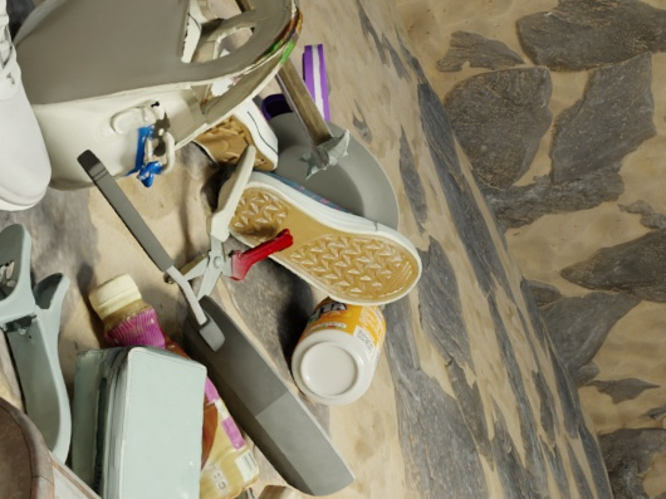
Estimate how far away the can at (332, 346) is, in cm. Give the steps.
Edge pixels: (350, 304), (322, 403)
True size across the view ≈ 10.4 cm
Size in pixels = √((350 − 322)² + (403 − 304)²) = 103 px
Focal length ≈ 1150 px
Distance from the camera = focal length × true size ÷ size in pixels = 1150 × 10.4 ÷ 103 = 116.1 cm
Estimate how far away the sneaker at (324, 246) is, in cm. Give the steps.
Edge pixels: (236, 204), (416, 283)
True size across the view ≈ 19.5 cm
Size in pixels = √((416 − 236)² + (283 − 204)²) = 197 px
Distance from the camera = focal length × true size ÷ size in pixels = 1150 × 19.5 ÷ 197 = 113.8 cm
